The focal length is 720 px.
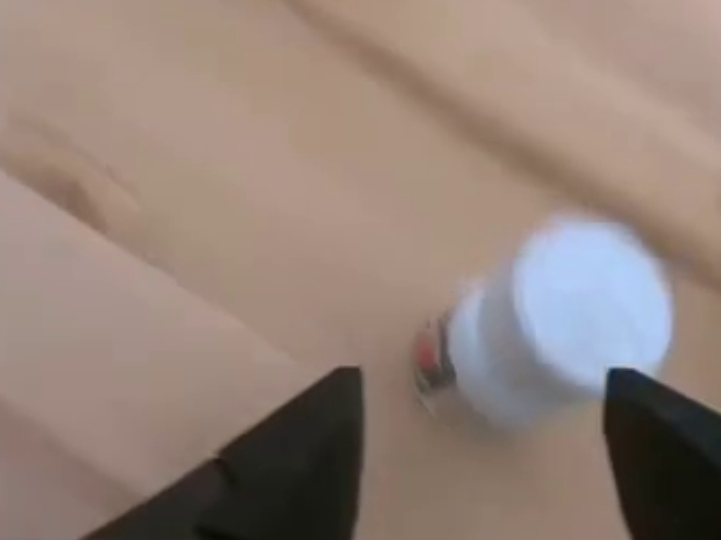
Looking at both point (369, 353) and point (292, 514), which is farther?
point (369, 353)

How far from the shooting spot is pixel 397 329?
0.621ft

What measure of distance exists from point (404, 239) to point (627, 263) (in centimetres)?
8.0

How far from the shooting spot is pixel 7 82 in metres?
0.190

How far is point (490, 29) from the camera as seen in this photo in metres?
0.226

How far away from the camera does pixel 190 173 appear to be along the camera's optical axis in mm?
192

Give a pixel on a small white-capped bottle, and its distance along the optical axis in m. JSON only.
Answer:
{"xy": [545, 325], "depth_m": 0.123}

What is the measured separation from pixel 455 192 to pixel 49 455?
12.2 cm

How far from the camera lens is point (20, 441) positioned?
0.165 metres

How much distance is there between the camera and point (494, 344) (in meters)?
0.135

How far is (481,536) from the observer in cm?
17.6

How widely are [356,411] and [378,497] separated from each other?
8.8cm

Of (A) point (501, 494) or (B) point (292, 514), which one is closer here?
(B) point (292, 514)

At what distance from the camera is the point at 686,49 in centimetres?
24.1

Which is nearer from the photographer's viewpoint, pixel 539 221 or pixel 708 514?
pixel 708 514

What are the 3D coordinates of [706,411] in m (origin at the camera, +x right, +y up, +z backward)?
(0.043, -0.018, -0.085)

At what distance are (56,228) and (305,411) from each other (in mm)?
117

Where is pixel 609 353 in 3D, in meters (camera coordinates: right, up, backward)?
(0.044, -0.015, -0.122)
